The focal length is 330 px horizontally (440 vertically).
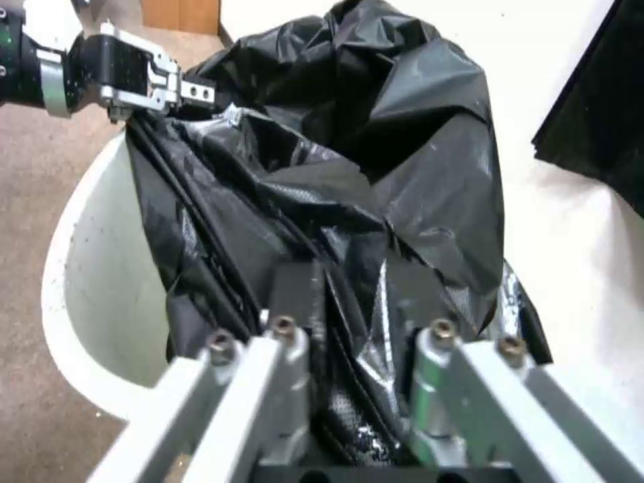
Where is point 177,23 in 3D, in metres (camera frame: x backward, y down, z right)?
(-1.490, -0.760, -0.669)

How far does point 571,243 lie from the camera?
16.20 inches

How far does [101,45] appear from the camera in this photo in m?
0.252

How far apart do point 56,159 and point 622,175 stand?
1118 mm

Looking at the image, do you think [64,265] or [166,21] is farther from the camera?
[166,21]

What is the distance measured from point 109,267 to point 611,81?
0.502 metres

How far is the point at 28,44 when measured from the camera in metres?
0.239

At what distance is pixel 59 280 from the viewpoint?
0.196m

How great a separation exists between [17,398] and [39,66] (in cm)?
46.6

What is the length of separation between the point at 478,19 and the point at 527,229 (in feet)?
0.803

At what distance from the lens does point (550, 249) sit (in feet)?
1.423

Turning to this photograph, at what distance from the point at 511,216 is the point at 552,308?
0.109 metres

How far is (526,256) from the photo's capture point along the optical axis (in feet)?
1.512

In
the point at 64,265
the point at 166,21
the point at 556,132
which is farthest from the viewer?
the point at 166,21

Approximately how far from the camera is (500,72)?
0.463 metres

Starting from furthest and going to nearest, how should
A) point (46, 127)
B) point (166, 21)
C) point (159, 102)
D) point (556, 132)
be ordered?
point (166, 21) > point (46, 127) > point (556, 132) > point (159, 102)

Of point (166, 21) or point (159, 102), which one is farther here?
point (166, 21)

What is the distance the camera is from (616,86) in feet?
1.120

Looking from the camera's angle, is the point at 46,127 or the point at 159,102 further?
the point at 46,127

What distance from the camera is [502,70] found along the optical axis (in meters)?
0.460

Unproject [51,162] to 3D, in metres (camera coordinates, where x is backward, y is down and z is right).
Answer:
(-0.816, -0.153, -0.685)

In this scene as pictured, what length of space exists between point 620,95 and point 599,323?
20.1 cm

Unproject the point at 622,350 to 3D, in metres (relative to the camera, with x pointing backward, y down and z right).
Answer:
(-0.380, 0.095, 0.354)
